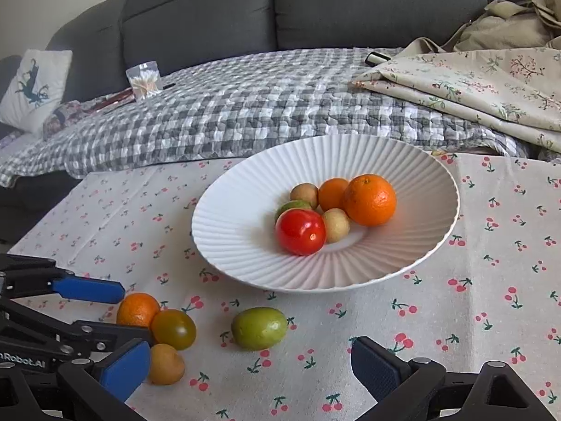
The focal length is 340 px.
With the camera unmoved, the horizontal direction the large orange at (x=369, y=197) must move in to be centred is left.
In the frame, the cherry-print cloth at (x=523, y=285) relative to the large orange at (x=369, y=197) is on the right.
For the large orange at (x=369, y=197) to get to the bowl at (x=234, y=214), it must be dragged across the image to the left.
To place the large orange at (x=369, y=197) at the green fruit at (x=257, y=328), the robot would have to move it horizontally to the left in the image.
Pushing the cherry-print cloth at (x=523, y=285) to the bowl at (x=234, y=214) moves it, in depth from the camera, farther
The vertical direction in the picture that takes the bowl at (x=234, y=214) to the cherry-print cloth at (x=523, y=285) is down.
